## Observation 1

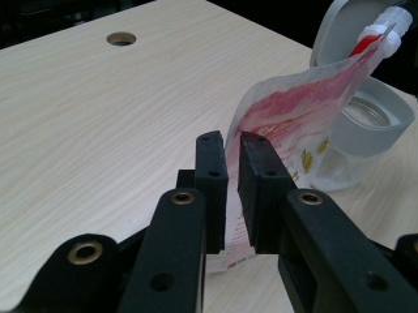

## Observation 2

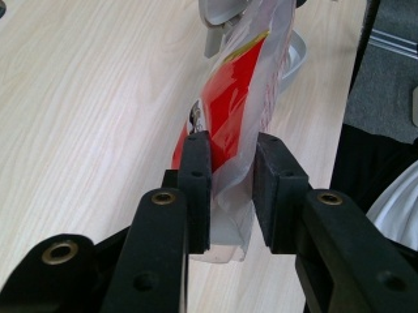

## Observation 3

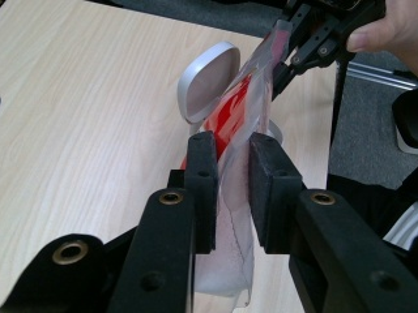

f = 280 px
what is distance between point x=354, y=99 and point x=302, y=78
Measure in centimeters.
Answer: approx. 87.4 centimeters
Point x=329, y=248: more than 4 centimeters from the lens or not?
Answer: yes
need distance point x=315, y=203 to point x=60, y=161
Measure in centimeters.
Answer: approx. 39.0 centimeters
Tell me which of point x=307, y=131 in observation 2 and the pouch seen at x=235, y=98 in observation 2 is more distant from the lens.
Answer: point x=307, y=131 in observation 2
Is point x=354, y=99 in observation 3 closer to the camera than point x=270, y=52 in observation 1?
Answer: no
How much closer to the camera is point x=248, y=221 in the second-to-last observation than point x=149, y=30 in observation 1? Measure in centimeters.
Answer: 40.0 centimeters
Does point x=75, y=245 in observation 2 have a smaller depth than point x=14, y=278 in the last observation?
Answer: yes
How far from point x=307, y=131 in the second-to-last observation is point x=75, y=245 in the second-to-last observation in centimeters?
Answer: approx. 34.5 centimeters
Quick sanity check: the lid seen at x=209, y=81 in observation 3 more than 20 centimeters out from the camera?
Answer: yes
